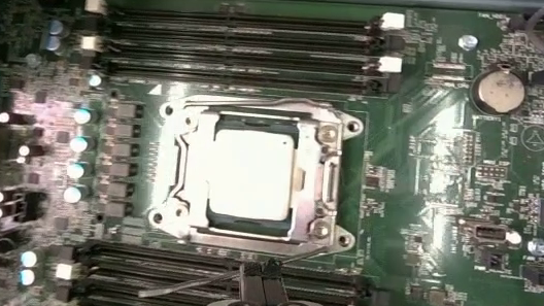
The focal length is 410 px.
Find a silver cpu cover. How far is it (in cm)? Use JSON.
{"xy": [258, 162], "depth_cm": 19.9}
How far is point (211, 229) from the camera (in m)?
0.20
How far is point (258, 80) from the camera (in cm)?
21.0
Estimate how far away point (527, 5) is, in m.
0.19
